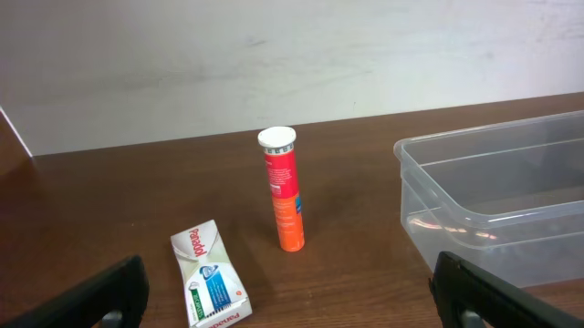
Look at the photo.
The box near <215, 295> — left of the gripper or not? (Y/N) Y
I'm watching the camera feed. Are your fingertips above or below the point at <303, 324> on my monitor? above
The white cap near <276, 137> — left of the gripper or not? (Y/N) Y
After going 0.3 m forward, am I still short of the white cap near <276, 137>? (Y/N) N
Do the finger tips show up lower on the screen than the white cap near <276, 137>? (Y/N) Y
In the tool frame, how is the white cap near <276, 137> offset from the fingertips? left 0.014 m; down 0.023 m; forward 0.180 m
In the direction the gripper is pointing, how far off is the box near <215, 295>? 0.104 m
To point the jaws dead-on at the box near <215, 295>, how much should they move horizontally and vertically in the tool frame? left 0.065 m; down 0.137 m
